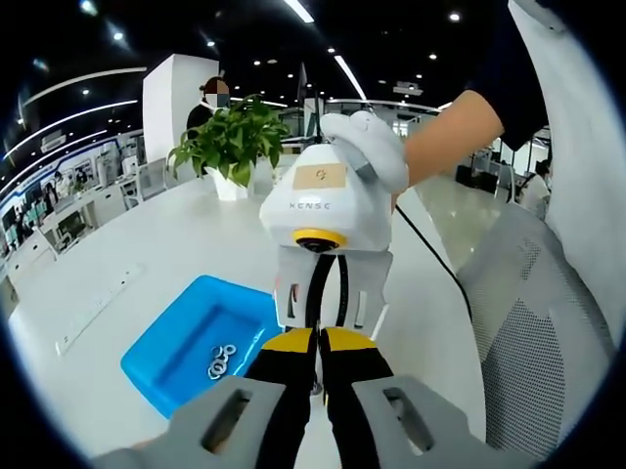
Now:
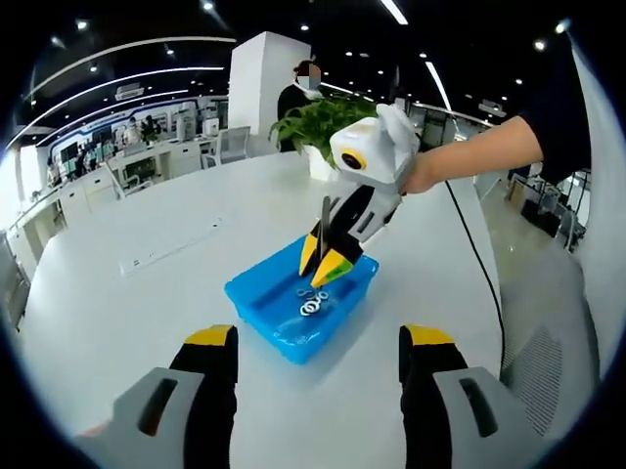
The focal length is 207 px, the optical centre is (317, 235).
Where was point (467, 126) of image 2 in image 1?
[385, 111]
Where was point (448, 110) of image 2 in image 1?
[363, 100]
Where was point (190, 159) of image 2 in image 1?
[114, 205]
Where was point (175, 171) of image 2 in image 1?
[102, 220]
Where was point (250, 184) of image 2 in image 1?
[159, 223]
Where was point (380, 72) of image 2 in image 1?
[290, 76]
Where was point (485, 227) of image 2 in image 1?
[420, 205]
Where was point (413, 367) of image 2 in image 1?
on the gripper
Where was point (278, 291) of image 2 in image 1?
[183, 352]
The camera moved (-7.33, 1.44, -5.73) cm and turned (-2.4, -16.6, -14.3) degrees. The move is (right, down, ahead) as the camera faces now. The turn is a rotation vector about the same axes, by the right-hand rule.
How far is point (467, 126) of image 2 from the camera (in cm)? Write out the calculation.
In image 1: (385, 111)
Lens distortion: too large to triangulate
Depth by eye ≈ 388.3 cm
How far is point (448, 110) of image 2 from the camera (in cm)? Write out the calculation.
In image 1: (363, 100)
Lens distortion: too large to triangulate
Depth by eye ≈ 390.2 cm
